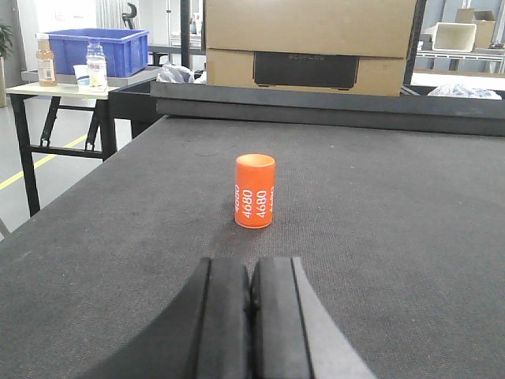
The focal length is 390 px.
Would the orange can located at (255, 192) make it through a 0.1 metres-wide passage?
Yes

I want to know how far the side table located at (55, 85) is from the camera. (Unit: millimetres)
1525 millimetres or so.

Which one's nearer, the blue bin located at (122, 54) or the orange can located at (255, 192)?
The orange can, by the look of it.

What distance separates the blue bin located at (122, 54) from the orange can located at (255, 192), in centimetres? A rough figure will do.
Roughly 129 centimetres in a straight line.

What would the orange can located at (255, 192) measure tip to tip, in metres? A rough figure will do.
Maybe 0.09 metres.

